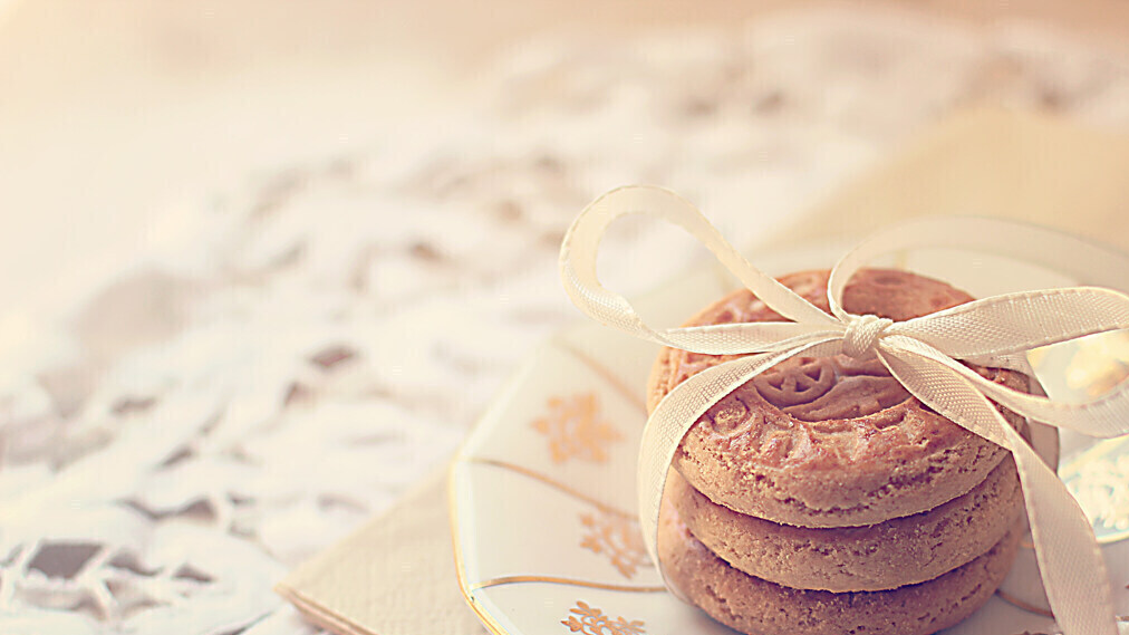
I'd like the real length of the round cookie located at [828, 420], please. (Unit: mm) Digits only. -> 62
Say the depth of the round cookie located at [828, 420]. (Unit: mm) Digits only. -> 291
